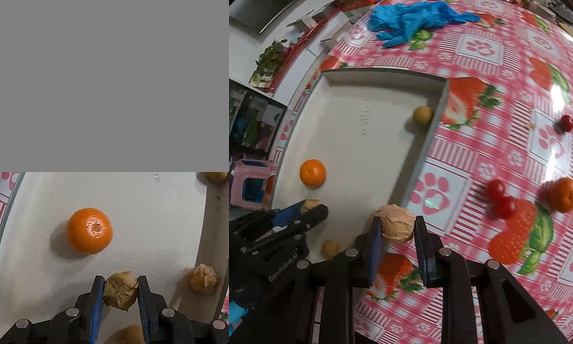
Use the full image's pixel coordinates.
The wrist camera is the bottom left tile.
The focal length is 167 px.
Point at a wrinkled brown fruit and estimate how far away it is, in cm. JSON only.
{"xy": [120, 293], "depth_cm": 10.4}
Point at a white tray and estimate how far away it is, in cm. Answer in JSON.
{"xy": [219, 226], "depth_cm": 16.6}
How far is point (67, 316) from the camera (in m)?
0.07
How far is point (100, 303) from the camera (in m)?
0.09
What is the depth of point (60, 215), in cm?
15.5
